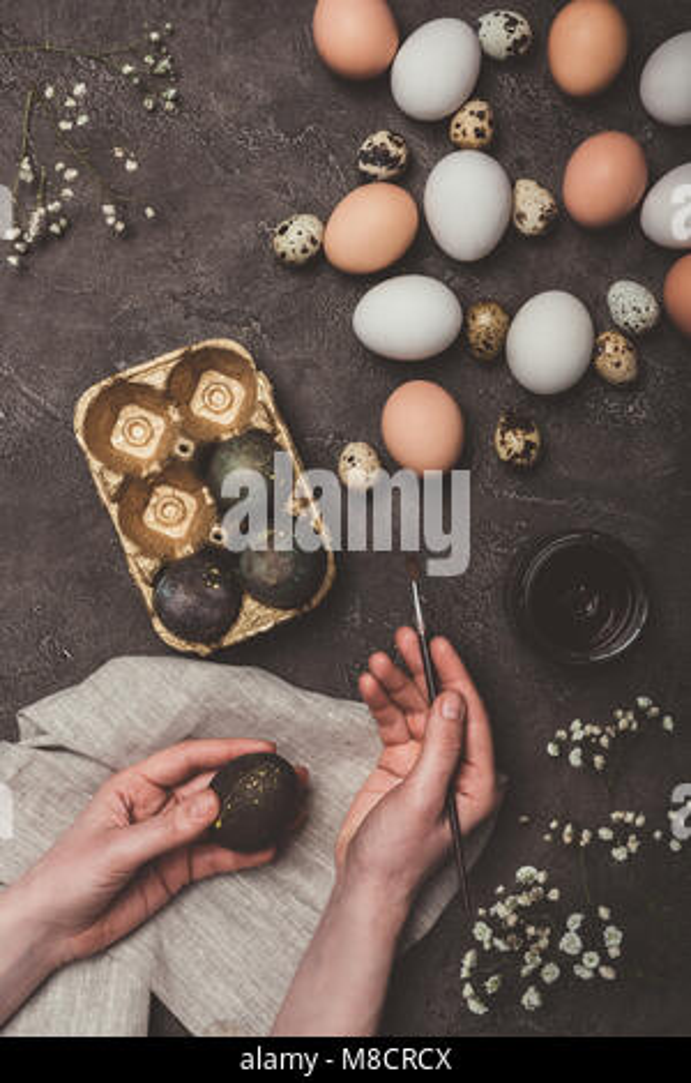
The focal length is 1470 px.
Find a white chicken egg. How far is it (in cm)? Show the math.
Position in the image: (468, 203)
Edge pixels: (466, 261), (468, 150)
Size in the image = √((468 − 466)² + (261 − 150)²) = 111 px
Physical size ≈ 5.7 cm
Distance = focal length × physical size ÷ size in the image = 1470 × 5.7 ÷ 111 = 75.5 cm
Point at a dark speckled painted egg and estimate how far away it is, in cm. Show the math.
Position in the image: (256, 803)
Edge pixels: (236, 849), (275, 754)
Size in the image = √((275 − 236)² + (849 − 754)²) = 103 px
Physical size ≈ 5.0 cm
Distance = focal length × physical size ÷ size in the image = 1470 × 5.0 ÷ 103 = 71.4 cm
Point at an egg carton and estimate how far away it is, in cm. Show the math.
Position in the image: (166, 466)
Edge pixels: (157, 358), (224, 646)
Size in the image = √((224 − 157)² + (646 − 358)²) = 296 px
Physical size ≈ 15.6 cm
Distance = focal length × physical size ÷ size in the image = 1470 × 15.6 ÷ 296 = 77.5 cm
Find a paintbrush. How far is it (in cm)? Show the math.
Position in the image: (434, 694)
Edge pixels: (411, 556), (466, 911)
Size in the image = √((466 − 411)² + (911 − 556)²) = 359 px
Physical size ≈ 17.9 cm
Distance = focal length × physical size ÷ size in the image = 1470 × 17.9 ÷ 359 = 73.3 cm
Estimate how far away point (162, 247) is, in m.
0.799
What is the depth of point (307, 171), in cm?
79.8
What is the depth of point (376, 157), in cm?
78.1
